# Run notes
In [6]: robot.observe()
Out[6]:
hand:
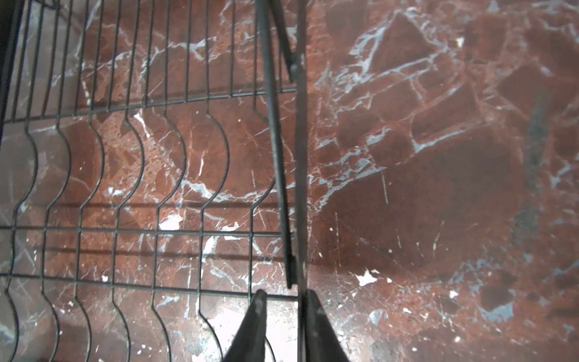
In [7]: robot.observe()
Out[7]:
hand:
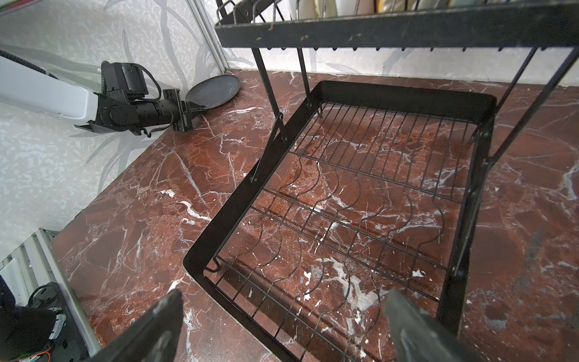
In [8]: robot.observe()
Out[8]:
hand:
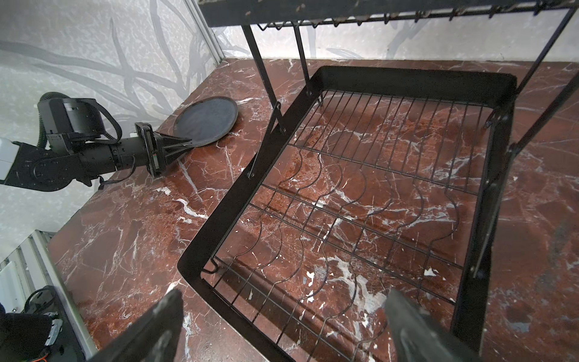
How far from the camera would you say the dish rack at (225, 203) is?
295 mm

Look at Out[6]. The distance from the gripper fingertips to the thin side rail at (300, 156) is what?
93 mm

